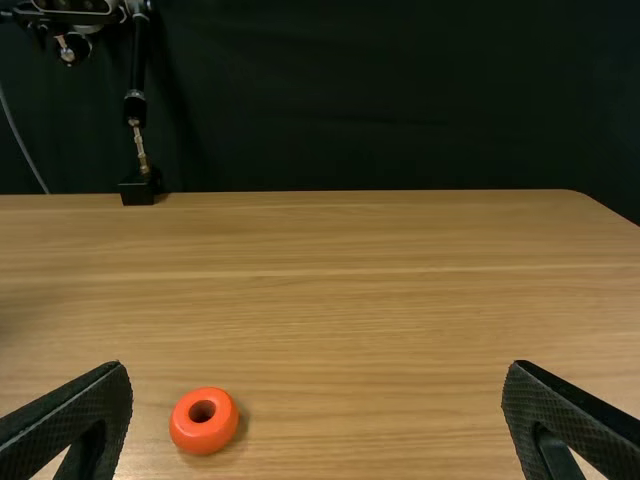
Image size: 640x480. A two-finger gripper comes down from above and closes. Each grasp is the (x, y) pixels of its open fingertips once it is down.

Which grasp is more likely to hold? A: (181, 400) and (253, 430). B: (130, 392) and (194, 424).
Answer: A

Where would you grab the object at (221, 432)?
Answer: [[154, 446], [253, 411]]

